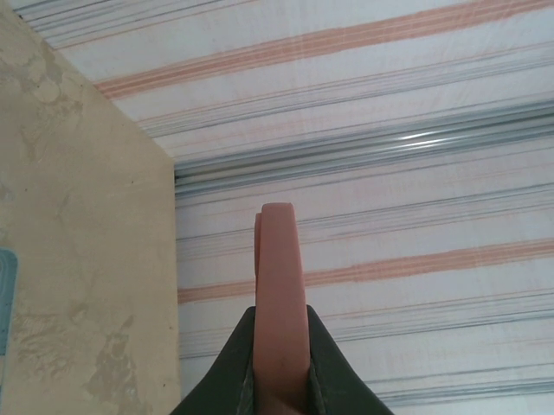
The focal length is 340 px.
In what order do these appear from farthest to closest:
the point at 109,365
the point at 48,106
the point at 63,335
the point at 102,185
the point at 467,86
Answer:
the point at 467,86 → the point at 102,185 → the point at 109,365 → the point at 48,106 → the point at 63,335

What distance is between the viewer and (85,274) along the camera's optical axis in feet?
1.283

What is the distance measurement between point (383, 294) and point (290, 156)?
332 millimetres

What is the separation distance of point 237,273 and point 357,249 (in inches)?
9.67

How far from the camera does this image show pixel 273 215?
0.340ft

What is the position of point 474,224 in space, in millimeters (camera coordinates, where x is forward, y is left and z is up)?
(653, -393, -37)

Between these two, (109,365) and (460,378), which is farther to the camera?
(460,378)

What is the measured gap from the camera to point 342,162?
719 millimetres

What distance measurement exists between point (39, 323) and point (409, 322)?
0.573 m

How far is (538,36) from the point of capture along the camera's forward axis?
47.6 cm

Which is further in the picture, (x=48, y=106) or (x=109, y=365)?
(x=109, y=365)

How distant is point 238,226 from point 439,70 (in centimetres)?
46.4

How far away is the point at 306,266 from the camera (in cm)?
67.5

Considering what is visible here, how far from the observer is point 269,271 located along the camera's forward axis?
0.084m

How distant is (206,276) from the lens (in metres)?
0.698

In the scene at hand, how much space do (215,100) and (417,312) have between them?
0.522 m

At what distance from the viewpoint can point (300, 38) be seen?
434 mm

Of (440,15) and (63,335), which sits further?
(440,15)

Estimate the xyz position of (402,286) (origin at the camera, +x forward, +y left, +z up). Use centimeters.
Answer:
(64.1, -24.5, -15.5)

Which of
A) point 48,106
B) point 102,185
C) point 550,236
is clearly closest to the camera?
point 48,106

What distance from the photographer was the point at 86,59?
42.0 centimetres

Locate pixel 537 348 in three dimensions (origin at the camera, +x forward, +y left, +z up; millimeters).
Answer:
(582, -459, -250)

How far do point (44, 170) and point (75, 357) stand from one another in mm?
202
